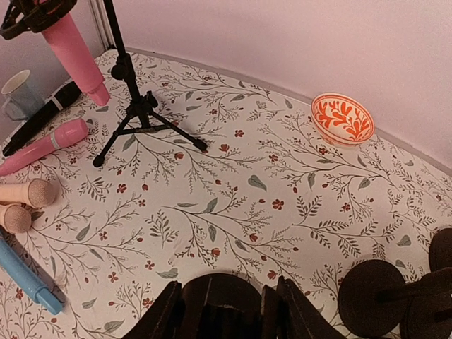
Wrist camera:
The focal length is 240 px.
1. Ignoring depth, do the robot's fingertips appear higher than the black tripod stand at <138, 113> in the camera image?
no
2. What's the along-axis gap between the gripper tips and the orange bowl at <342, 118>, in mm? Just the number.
339
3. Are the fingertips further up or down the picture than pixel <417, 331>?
up
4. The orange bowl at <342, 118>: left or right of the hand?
right
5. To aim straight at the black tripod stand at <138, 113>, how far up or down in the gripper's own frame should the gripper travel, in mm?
up 15
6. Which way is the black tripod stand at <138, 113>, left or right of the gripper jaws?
left
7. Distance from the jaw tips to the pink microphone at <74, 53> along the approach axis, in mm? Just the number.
159
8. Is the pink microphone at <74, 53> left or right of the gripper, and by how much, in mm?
left 154
